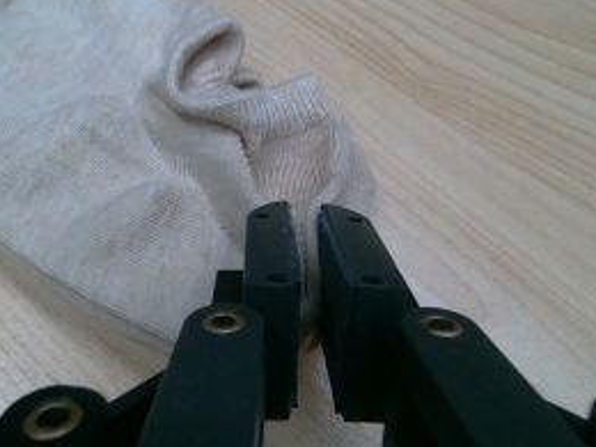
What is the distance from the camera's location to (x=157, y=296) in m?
0.094

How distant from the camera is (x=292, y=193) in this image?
11.7 cm

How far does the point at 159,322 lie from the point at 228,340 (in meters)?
0.032

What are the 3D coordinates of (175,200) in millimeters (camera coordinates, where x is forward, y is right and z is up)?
(105, -26, 5)

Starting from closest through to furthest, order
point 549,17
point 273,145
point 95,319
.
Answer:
point 95,319 < point 273,145 < point 549,17

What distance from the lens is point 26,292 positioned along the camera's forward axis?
0.107 metres

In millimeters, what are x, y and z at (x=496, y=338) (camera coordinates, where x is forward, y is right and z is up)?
(121, 47, -27)

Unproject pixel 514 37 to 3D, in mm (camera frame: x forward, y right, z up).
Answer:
(180, 75, 65)

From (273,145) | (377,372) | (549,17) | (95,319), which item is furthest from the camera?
(549,17)

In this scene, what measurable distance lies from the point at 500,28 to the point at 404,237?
9.8cm

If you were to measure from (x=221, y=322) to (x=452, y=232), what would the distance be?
83mm

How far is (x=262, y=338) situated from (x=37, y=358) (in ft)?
0.220

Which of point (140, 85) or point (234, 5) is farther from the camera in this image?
point (234, 5)

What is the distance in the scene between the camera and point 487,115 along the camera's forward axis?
159mm

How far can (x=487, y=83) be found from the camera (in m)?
0.166

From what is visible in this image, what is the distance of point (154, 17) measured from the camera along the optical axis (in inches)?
5.32

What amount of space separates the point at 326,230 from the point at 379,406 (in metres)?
0.032

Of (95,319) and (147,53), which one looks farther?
(147,53)

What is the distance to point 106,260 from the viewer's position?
97 millimetres

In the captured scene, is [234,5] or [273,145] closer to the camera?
[273,145]

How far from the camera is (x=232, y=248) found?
0.102 m

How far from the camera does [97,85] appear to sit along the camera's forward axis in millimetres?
123

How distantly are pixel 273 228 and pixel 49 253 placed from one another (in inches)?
1.81
